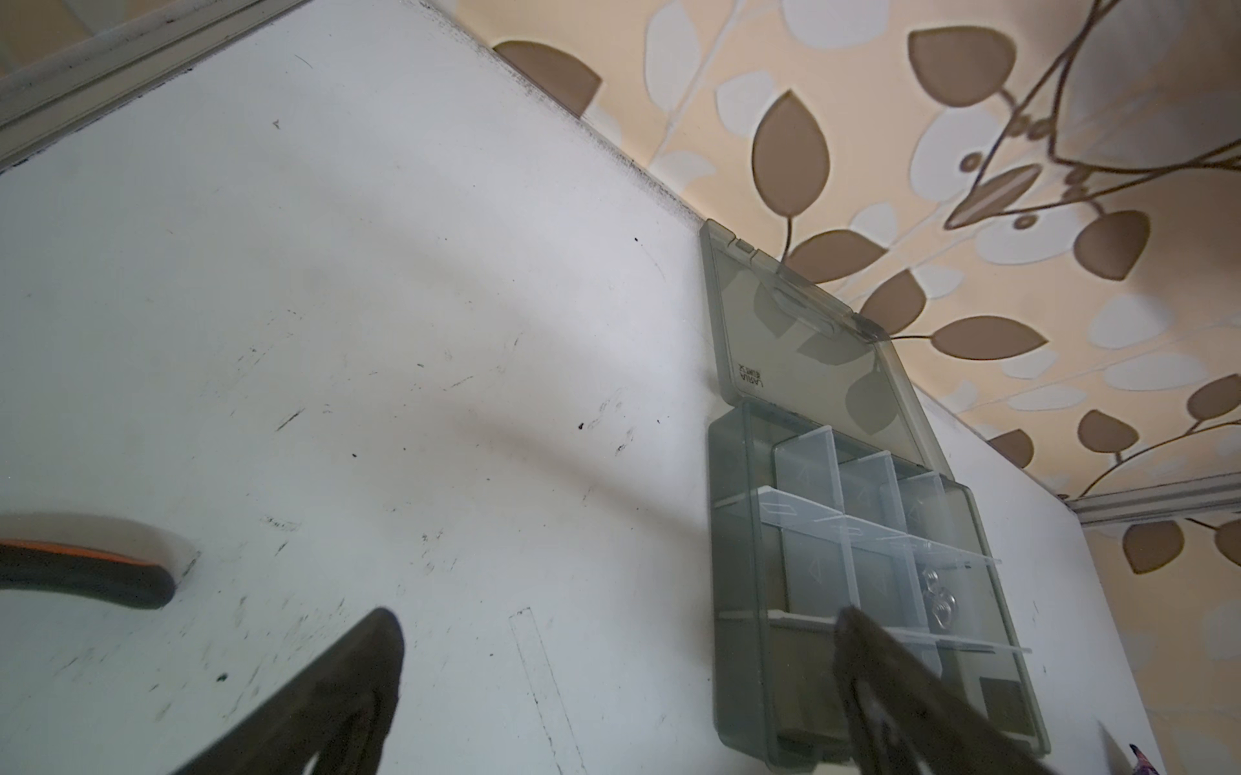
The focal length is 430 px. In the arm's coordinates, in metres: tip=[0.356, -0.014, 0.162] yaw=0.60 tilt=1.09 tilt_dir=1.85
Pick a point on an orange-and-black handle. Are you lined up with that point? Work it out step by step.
Orange-and-black handle: pixel (127, 577)
Going straight down, the gripper lands at: (454, 645)
Gap right in the picture ≈ -0.118 m
Gap up in the picture ≈ 0.018 m
Picture right, in the arm's axes = (cos(yaw), sin(yaw)) = (cos(0.60), sin(0.60)) = (0.825, 0.565)
Picture up, in the arm's axes = (-sin(yaw), cos(yaw)) = (-0.565, 0.825)
Move = gap right × picture right + gap up × picture up = -0.118 × (0.825, 0.565) + 0.018 × (-0.565, 0.825) = (-0.108, -0.052) m
Target = tip + move = (0.356, -0.014) + (-0.108, -0.052) = (0.248, -0.066) m
Distance to move = √((-0.108)² + (-0.052)²) = 0.120 m
Lined up (within 0.02 m)? 0.120 ≥ 0.02, so no
